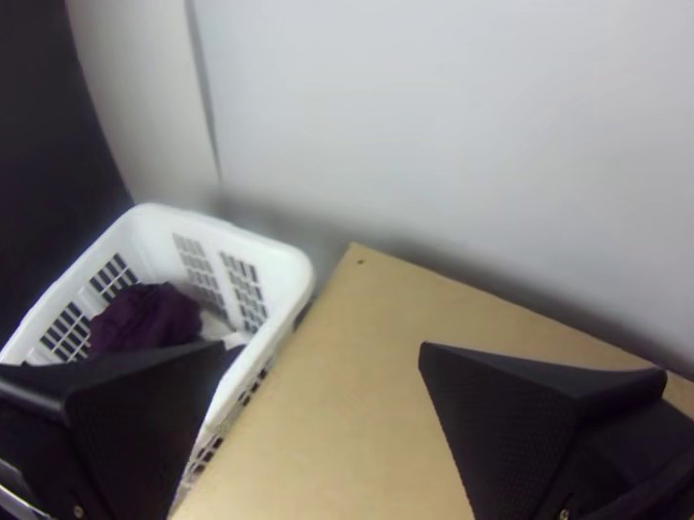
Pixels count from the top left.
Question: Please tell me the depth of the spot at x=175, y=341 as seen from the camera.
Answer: Around 46.0 cm.

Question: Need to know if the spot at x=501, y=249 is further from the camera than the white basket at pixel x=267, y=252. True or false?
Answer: True.

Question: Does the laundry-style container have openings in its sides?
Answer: Yes, rows of slots.

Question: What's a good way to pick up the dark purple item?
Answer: Pinch a fold of the fabric from above and lift.

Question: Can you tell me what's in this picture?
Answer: A white plastic basket holding dark purple and white fabric stands beside a tan board-like surface against a pale wall, with black gripper fingers in the foreground.

